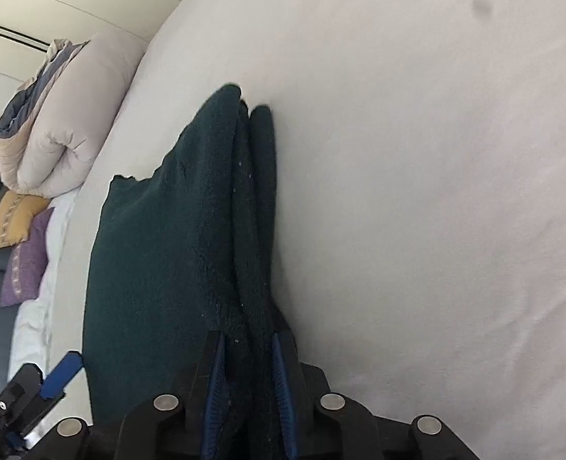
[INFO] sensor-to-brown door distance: no brown door visible
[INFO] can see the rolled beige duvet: yes
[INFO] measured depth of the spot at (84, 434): 5.7 cm
